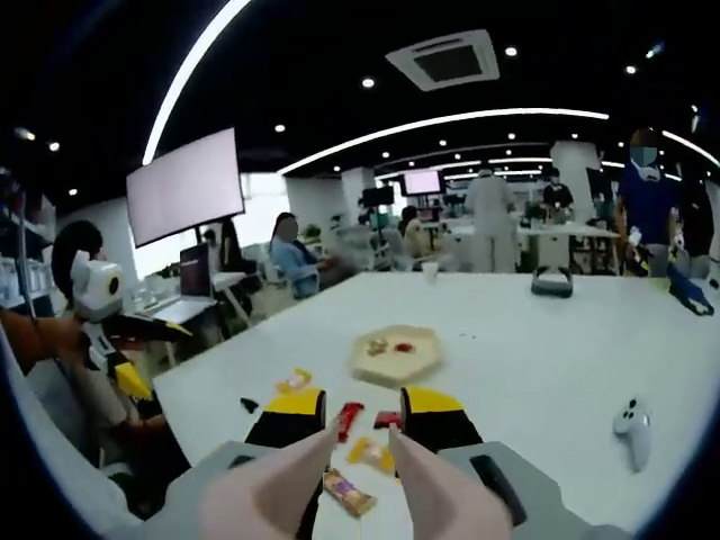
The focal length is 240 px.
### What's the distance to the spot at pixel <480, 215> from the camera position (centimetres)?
211 centimetres

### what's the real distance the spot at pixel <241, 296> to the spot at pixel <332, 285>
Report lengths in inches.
43 inches

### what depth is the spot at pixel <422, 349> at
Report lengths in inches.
20 inches

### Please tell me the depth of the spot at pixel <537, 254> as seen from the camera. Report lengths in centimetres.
222 centimetres

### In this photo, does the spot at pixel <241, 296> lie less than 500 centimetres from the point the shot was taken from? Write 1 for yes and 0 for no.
1

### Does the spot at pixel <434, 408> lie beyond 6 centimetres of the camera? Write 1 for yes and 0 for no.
1

